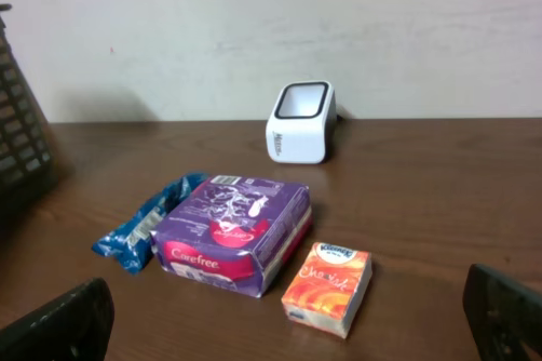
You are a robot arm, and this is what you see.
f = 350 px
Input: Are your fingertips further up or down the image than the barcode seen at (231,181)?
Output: The fingertips are further down in the image.
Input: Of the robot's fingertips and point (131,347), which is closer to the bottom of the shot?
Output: Point (131,347) is nearer the bottom of the shot than the robot's fingertips.
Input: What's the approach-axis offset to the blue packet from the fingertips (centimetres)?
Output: 23.1cm along the approach axis.
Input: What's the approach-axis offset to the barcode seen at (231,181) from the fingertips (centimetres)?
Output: 27.9cm along the approach axis.
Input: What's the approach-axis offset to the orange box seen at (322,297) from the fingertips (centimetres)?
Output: 13.5cm along the approach axis.
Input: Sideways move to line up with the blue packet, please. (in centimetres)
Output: Roughly 16.3cm left for the blue packet.
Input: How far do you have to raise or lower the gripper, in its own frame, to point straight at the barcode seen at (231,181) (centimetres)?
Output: You'd move 9.5cm down.
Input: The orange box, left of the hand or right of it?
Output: From what I can see, right.
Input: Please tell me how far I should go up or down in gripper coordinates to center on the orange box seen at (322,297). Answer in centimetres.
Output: It's 12.6cm down.
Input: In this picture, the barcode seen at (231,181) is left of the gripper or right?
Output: The answer is left.
